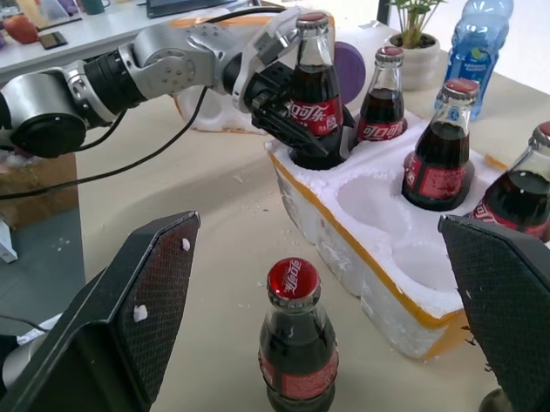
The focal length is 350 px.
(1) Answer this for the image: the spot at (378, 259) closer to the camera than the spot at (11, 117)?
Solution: yes
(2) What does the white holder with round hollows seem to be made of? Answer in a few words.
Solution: White foam, like polystyrene
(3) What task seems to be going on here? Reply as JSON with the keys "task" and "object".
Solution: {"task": "placing bottles into or taking them out of a holder", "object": "cola bottles"}
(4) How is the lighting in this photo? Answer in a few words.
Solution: Bright and fairly even
